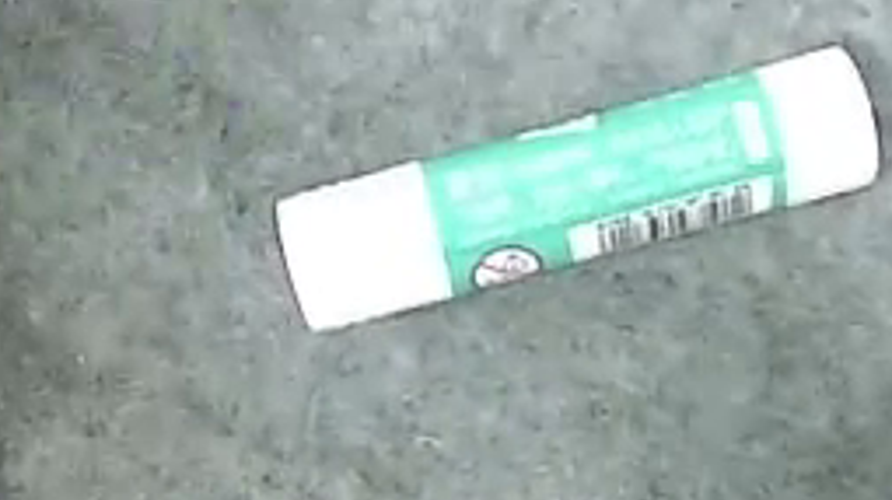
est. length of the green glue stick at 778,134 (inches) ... 3
